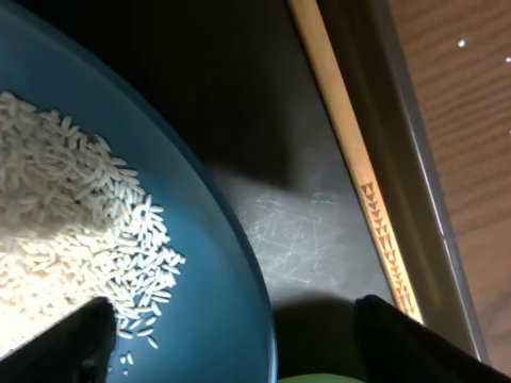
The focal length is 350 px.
How far forward until the jaws are level with the brown tray @ (315, 222)? A rough figure will do.
4 cm or so.
Are the gripper and the brown tray @ (315, 222) aligned to within 1.8 cm? (yes/no)
no
